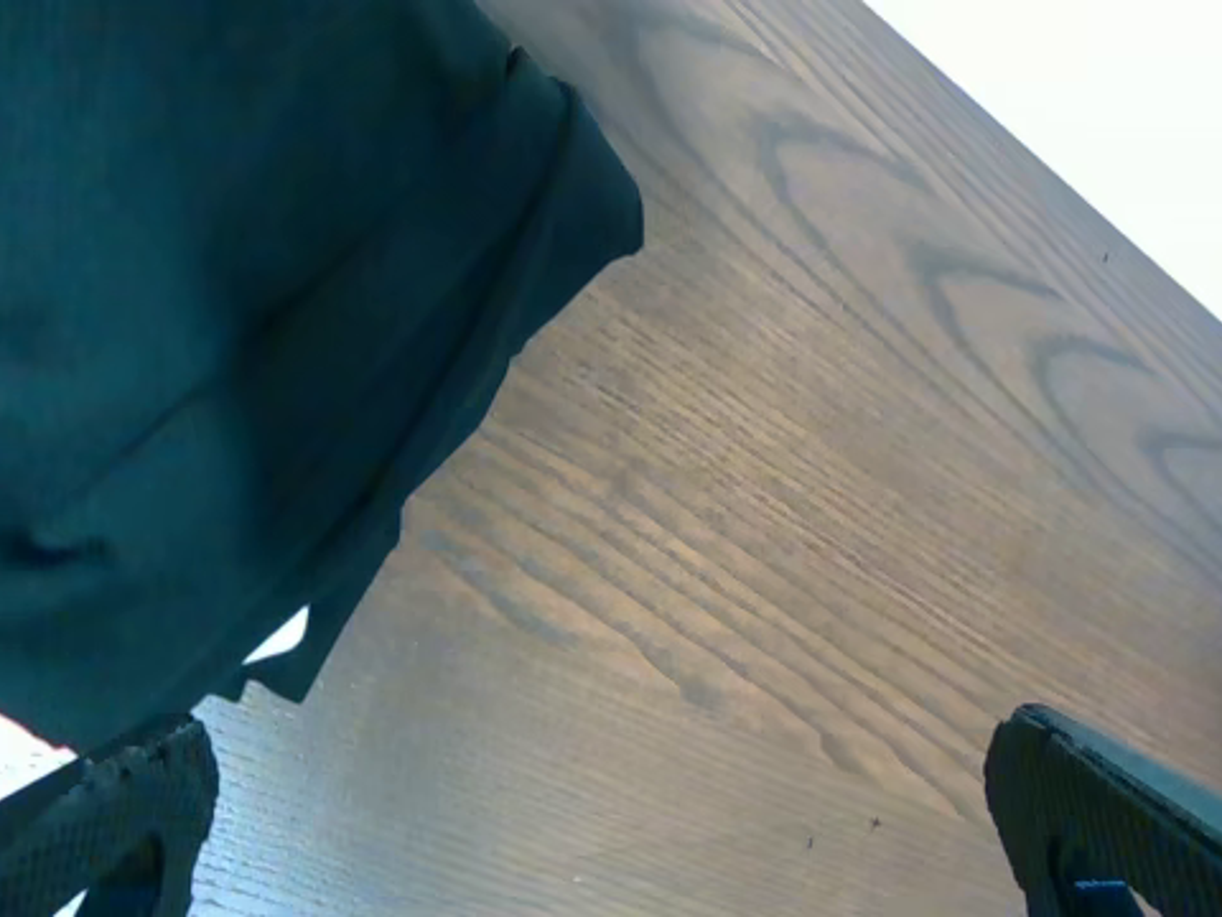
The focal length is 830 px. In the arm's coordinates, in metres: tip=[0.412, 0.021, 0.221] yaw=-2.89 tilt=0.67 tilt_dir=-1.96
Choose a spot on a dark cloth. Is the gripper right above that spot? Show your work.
Dark cloth: at (194, 230)
Spot straight below the gripper: (335, 588)
Gap right in the image ≈ -0.048 m
Gap up in the image ≈ 0.095 m
Image right, in the arm's axes = (cos(yaw), sin(yaw)) = (cos(-2.89), sin(-2.89)) = (-0.969, -0.249)
Image up, in the arm's axes = (-sin(yaw), cos(yaw)) = (0.249, -0.969)
Move = gap right × image right + gap up × image up = -0.048 × (-0.969, -0.249) + 0.095 × (0.249, -0.969) = (0.070, -0.080) m
Goal = tip + move = (0.412, 0.021) + (0.070, -0.080) = (0.482, -0.059) m
Length of the move = √(0.070² + (-0.080)²) = 0.106 m
Lined up (within 0.02 m)? 0.106 ≥ 0.02, so no
